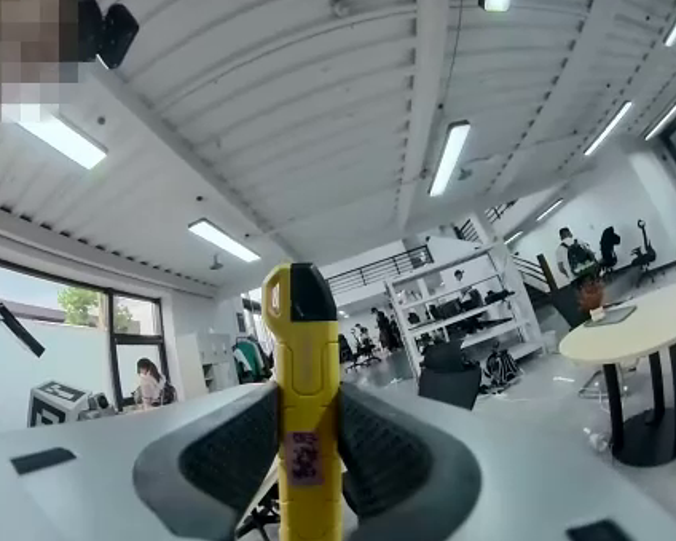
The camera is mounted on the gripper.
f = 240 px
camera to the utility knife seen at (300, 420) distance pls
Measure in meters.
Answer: 0.10 m.
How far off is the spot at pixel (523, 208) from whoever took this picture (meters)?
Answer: 4.50 m.
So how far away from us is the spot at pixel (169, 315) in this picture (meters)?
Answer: 3.32 m.
